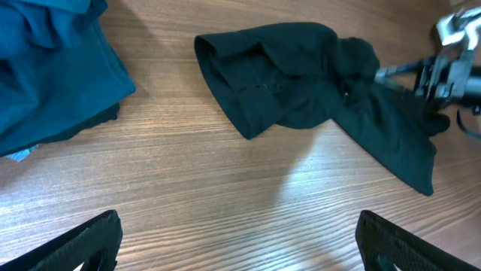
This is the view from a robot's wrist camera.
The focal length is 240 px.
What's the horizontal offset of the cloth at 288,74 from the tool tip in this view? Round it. About 8 centimetres right, I think.
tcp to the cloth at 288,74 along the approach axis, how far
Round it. Still 35 centimetres.
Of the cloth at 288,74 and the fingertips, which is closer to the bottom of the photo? The fingertips are closer to the bottom edge than the cloth at 288,74.
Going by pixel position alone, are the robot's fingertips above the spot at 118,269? Yes.
